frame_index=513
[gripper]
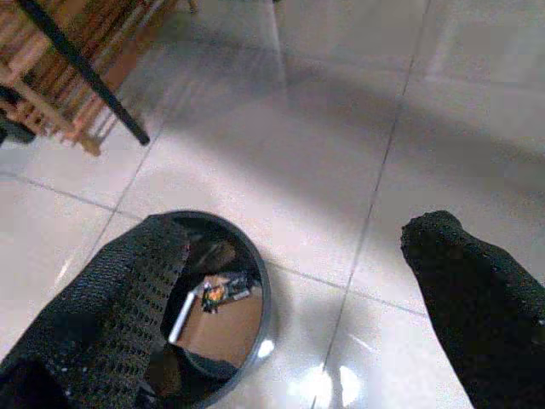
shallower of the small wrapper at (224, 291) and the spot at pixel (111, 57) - the small wrapper at (224, 291)
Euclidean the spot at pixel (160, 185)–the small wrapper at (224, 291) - 12.5 inches
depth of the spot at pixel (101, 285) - 2.5 inches
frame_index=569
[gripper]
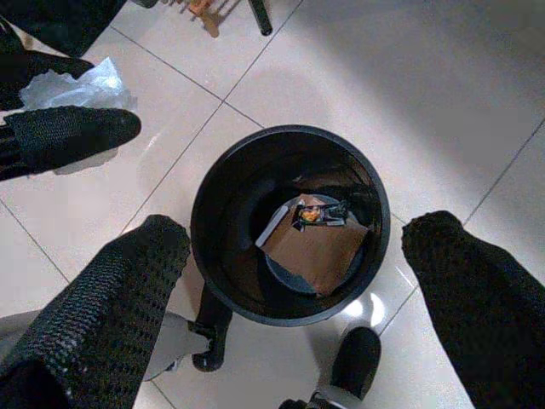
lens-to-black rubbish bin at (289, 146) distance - 18.9 inches
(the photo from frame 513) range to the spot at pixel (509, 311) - 2.4 inches
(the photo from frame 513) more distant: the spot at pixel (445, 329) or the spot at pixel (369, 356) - the spot at pixel (369, 356)
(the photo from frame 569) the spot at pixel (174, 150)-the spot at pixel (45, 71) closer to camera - the spot at pixel (45, 71)
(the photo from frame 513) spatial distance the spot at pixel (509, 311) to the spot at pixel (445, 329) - 0.9 inches
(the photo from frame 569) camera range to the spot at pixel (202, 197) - 18.1 inches
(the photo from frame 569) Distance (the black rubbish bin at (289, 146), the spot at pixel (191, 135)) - 14.2 inches
